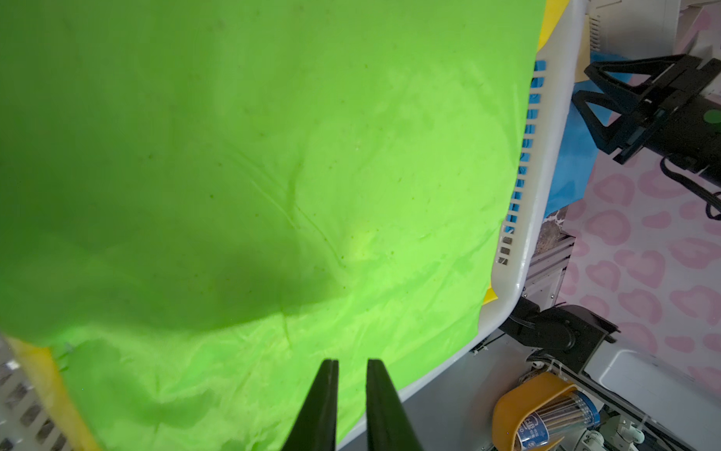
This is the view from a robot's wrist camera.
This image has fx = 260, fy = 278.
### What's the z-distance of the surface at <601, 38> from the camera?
about 0.350 m

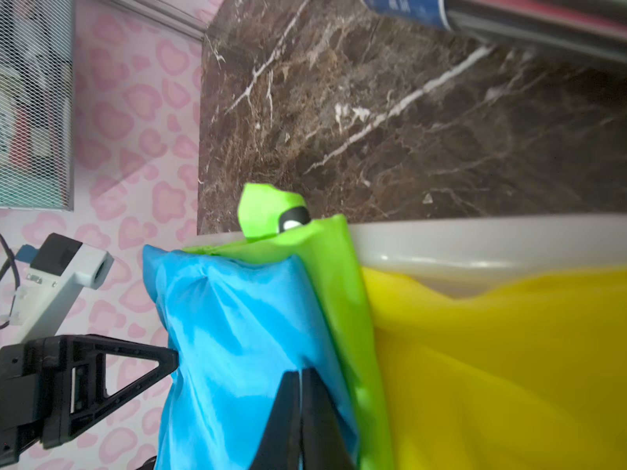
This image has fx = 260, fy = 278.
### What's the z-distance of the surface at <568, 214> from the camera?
about 0.131 m

